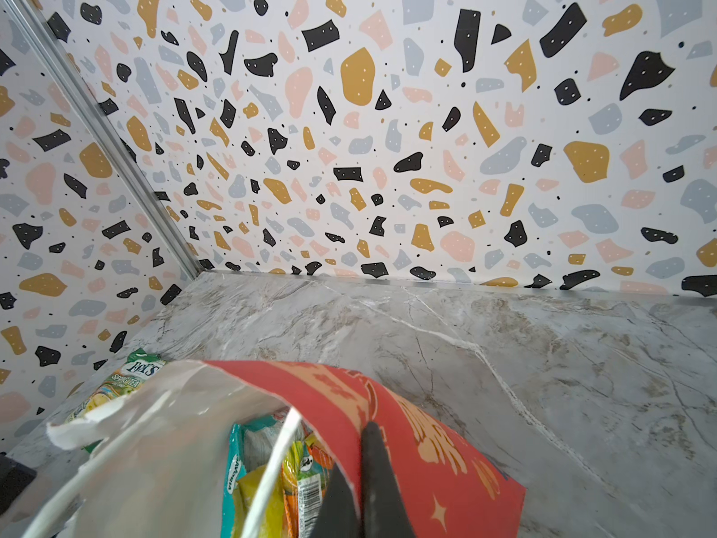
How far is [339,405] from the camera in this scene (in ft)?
0.286

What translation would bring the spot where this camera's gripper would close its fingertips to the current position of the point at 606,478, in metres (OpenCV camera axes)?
(0.237, 0.137, 0.191)

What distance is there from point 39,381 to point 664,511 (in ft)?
3.051

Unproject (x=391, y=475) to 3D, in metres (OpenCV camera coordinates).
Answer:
(0.008, 0.046, 0.071)

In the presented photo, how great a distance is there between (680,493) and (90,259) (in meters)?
0.959

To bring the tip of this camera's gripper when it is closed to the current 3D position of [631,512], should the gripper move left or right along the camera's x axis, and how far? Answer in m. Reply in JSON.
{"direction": "right", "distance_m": 0.241}

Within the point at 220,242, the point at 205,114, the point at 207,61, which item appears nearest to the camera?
the point at 207,61

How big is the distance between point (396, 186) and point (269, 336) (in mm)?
339

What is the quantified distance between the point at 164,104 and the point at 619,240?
31.14 inches

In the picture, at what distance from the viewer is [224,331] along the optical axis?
0.596 metres

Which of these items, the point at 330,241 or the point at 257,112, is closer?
the point at 257,112

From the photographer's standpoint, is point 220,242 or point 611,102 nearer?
point 611,102

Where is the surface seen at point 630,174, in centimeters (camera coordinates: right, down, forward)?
(34.4, -11.2, 37.5)

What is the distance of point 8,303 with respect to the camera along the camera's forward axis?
544mm

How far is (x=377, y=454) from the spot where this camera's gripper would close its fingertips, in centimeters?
1.9

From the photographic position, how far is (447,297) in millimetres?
517

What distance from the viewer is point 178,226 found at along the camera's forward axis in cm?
77.0

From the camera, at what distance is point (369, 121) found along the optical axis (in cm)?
45.7

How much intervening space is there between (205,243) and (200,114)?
0.319 m

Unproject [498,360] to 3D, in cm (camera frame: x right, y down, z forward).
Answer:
(18.9, 11.5, 40.5)

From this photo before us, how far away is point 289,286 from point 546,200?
0.495 meters

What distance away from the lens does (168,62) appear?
1.686 ft

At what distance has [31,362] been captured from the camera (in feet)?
1.870

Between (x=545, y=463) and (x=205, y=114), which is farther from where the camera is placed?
(x=205, y=114)

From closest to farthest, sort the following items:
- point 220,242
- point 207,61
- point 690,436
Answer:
1. point 690,436
2. point 207,61
3. point 220,242

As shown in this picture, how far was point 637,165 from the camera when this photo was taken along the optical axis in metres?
0.368

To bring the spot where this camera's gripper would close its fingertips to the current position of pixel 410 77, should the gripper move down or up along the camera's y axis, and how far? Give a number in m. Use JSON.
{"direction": "up", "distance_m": 0.292}
